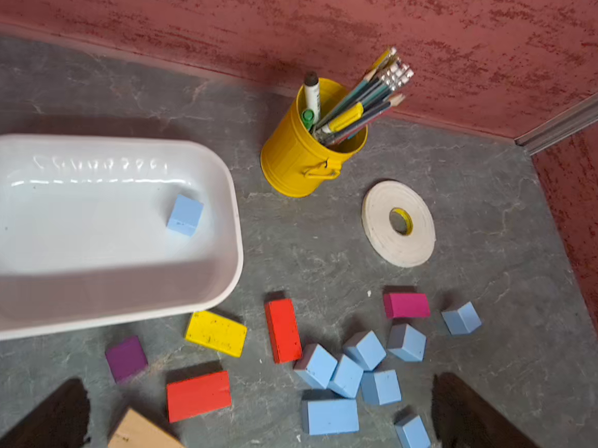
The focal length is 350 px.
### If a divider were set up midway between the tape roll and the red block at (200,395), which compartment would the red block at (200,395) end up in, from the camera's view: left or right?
left

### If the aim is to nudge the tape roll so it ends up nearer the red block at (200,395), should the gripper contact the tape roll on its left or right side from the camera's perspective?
right

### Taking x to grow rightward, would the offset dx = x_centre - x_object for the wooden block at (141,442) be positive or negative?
positive

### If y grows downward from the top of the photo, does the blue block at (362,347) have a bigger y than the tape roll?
yes

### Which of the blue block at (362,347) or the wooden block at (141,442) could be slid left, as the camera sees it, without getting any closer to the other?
the wooden block

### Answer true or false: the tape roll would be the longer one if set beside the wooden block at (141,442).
true

